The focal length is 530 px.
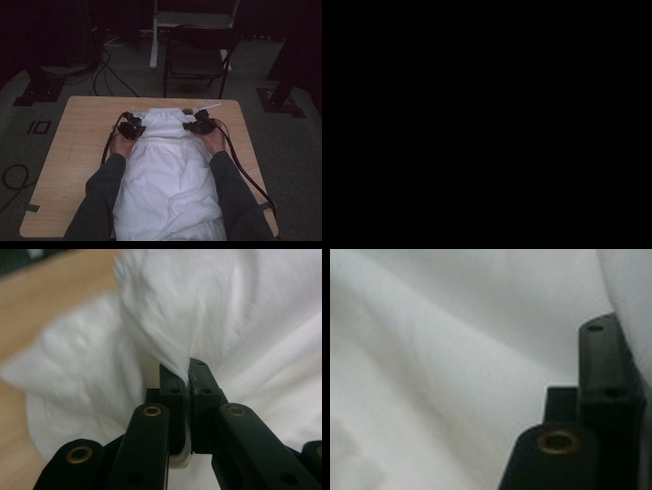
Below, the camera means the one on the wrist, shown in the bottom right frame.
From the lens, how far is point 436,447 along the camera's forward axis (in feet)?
0.645

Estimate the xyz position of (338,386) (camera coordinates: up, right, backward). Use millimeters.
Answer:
(-6, -60, -228)

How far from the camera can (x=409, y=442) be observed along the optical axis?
204 mm

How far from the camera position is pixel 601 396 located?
0.079m

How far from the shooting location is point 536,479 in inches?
2.63

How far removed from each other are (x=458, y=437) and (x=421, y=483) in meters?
0.021

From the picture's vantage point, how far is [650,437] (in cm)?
8.3

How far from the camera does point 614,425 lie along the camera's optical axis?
78 mm

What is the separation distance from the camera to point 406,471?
7.91 inches

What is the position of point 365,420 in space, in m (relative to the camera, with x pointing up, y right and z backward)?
(-0.019, -0.047, -0.217)

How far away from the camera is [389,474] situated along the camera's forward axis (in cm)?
20.5

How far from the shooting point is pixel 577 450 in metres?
0.071

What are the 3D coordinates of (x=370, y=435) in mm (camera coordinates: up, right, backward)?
(-25, -45, -214)
